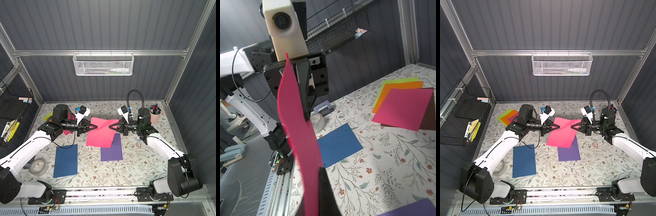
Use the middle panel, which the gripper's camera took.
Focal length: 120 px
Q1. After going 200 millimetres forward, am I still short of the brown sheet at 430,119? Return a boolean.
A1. True

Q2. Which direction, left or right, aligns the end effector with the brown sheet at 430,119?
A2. Right

